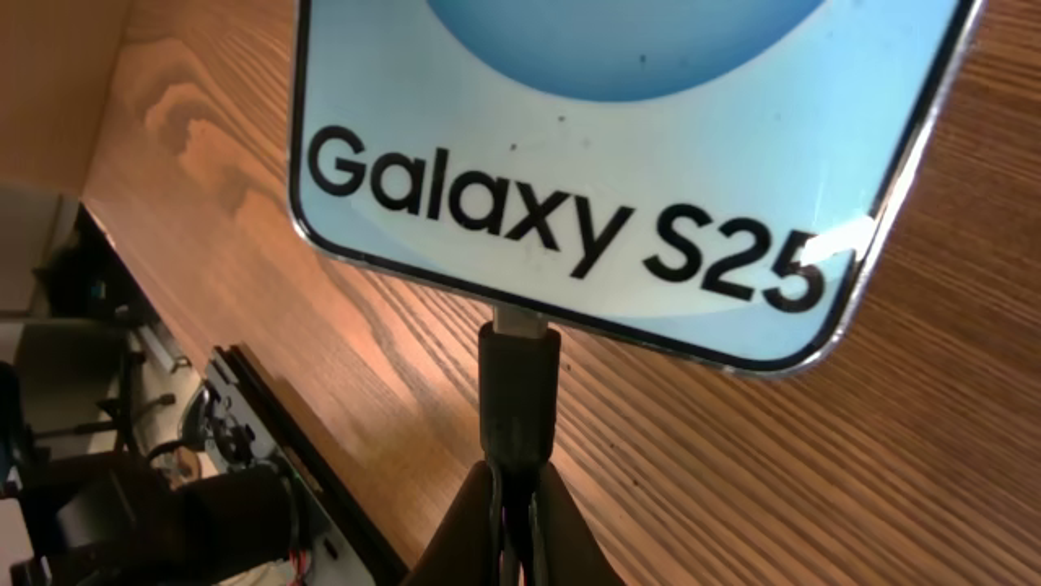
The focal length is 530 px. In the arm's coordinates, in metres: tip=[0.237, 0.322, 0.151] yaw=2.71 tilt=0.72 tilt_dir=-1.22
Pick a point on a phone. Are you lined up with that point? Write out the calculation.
Phone: pixel (623, 165)
Where the gripper would land, going straight down: (710, 391)
Offset right in the image ≈ 0.031 m (measured in the arm's xy plane; from this camera angle, the point appears left of the landing spot)
Offset up in the image ≈ 0.046 m
Image right, in the arm's axes = (cos(yaw), sin(yaw)) = (cos(2.71), sin(2.71)) = (-0.908, 0.418)
Image up, in the arm's axes = (-sin(yaw), cos(yaw)) = (-0.418, -0.908)
Move = offset right × image right + offset up × image up = 0.031 × (-0.908, 0.418) + 0.046 × (-0.418, -0.908) = (-0.047, -0.029) m
New position = tip + move = (0.237, 0.322) + (-0.047, -0.029) = (0.190, 0.293) m
Length of the move = √((-0.047)² + (-0.029)²) = 0.055 m
Lined up (within 0.02 m)? 0.055 ≥ 0.02, so no
